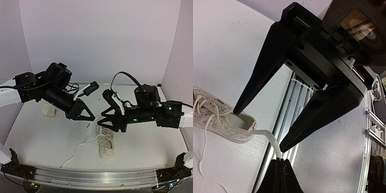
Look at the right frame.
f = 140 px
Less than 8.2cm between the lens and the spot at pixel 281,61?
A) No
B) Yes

A

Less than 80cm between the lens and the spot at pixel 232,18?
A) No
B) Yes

B

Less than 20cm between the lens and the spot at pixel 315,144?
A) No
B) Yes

A

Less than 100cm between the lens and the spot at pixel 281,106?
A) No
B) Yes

B

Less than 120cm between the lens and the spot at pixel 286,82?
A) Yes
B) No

A

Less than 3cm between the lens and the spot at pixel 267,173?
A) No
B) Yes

A

